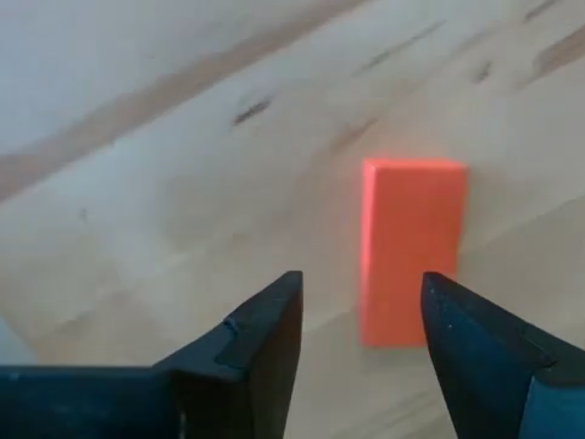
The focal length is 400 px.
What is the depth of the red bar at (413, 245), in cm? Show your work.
Actual size ~ 6.5 cm
Edge pixels: (411, 346), (415, 158)
Size in pixels = sqrt((415 - 411)**2 + (346 - 158)**2) = 188 px
Depth = focal length * actual size / size in pixels = 400 * 6.5 / 188 = 13.8 cm
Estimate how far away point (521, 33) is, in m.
0.122
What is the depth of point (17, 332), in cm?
13.7
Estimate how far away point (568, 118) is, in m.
0.130
